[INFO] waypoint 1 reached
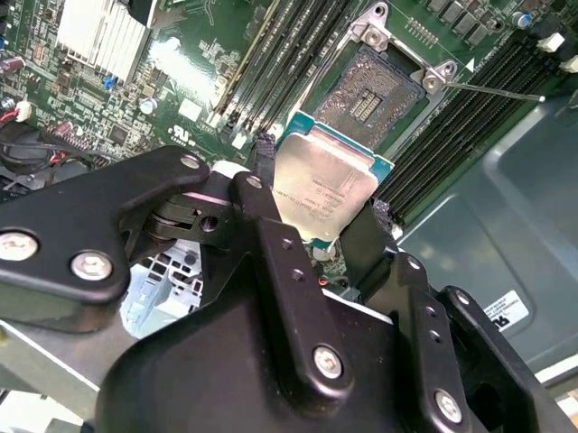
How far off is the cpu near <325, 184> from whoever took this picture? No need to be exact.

about 0.14 m

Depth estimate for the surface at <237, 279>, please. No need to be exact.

about 0.09 m

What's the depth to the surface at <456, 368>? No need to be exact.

about 0.08 m

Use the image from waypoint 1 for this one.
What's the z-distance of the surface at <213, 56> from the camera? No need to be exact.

about 0.22 m

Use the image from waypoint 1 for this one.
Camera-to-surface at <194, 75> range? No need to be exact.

about 0.23 m

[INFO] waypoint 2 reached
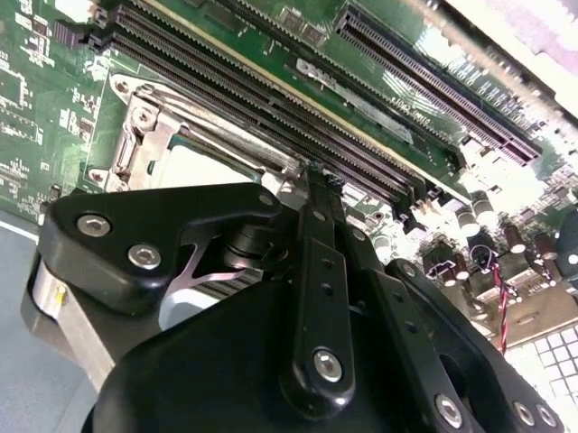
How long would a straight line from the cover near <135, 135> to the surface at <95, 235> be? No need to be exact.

about 0.09 m

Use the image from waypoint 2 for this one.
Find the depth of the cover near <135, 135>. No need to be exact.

about 0.15 m

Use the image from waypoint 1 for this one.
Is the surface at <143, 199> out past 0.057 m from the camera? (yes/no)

yes

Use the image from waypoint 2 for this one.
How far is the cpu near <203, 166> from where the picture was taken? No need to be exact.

about 0.16 m

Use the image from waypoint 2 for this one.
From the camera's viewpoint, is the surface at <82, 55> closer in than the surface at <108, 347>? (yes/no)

no

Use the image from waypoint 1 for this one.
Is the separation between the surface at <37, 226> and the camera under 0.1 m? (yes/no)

yes

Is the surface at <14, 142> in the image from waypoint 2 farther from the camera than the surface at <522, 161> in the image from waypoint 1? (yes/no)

no

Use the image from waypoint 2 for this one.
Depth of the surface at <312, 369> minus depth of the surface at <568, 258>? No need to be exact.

about -0.11 m

